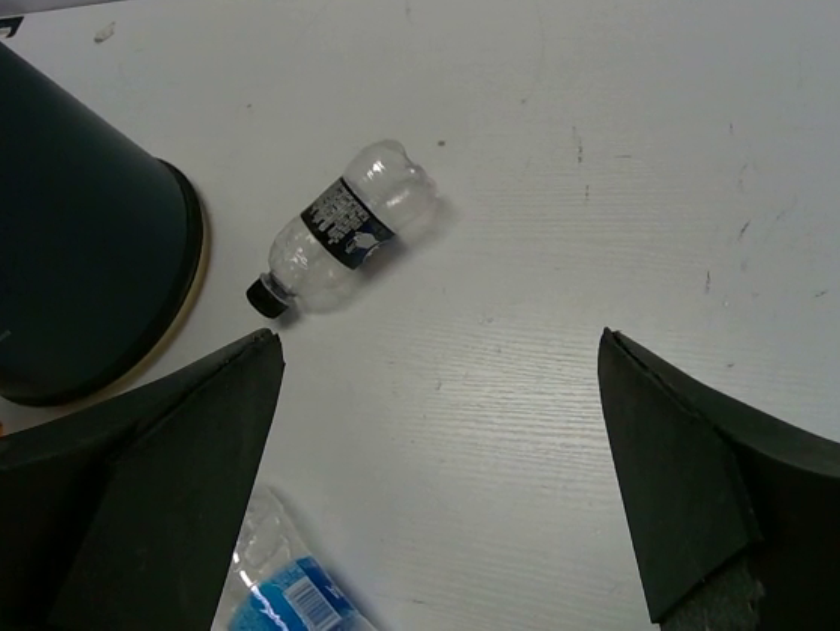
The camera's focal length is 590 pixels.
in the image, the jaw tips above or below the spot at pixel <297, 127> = below
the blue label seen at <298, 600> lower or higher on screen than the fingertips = lower
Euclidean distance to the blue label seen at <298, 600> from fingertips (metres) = 0.239
